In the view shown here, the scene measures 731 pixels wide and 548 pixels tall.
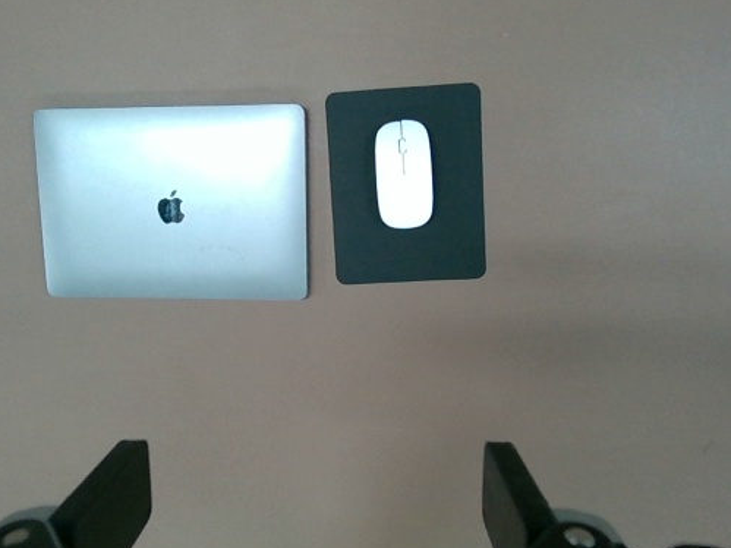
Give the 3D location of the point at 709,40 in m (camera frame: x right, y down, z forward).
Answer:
(0.351, -0.239, 0.576)

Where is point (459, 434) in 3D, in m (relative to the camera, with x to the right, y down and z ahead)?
(0.107, 0.184, 0.659)

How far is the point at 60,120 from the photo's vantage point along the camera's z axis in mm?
613

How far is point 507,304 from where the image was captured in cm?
63.1

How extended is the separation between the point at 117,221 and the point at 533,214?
46.0 cm

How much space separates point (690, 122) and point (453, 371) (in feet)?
1.193

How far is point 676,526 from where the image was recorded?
2.186 ft

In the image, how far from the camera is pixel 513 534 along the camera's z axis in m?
0.126

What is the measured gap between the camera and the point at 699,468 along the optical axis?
0.653 meters

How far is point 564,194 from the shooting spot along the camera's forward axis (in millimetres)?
608

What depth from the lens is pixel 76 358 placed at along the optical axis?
0.664 m

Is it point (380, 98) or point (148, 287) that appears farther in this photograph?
point (148, 287)

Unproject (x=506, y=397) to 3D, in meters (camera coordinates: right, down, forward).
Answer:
(0.158, 0.139, 0.649)

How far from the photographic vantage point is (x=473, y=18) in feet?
1.908

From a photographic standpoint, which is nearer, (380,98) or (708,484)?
(380,98)

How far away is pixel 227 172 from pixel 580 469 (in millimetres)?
521

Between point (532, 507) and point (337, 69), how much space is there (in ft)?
1.802

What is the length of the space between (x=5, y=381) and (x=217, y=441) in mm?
268

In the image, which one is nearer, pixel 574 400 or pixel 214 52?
pixel 214 52

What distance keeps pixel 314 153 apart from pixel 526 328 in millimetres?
303

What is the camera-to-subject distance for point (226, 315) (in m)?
0.647
